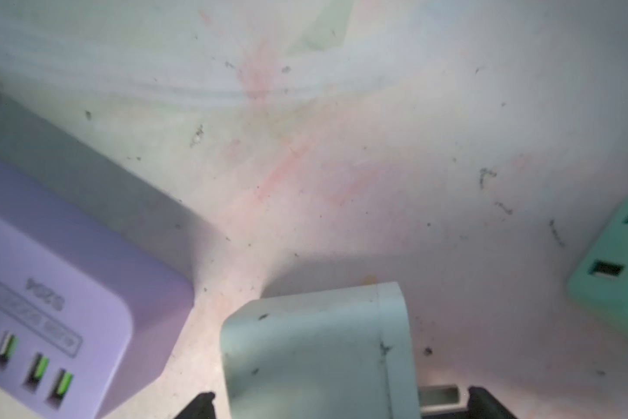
**Question:** If something were placed exactly halfway between the purple plastic power strip and the white charger block at pixel (316, 351), would it appear to the right of the purple plastic power strip?
**Answer:** yes

**Question:** Scanning the photo from the right edge inward, does the purple plastic power strip show up earlier than the white charger block at pixel (316, 351)?
**Answer:** no

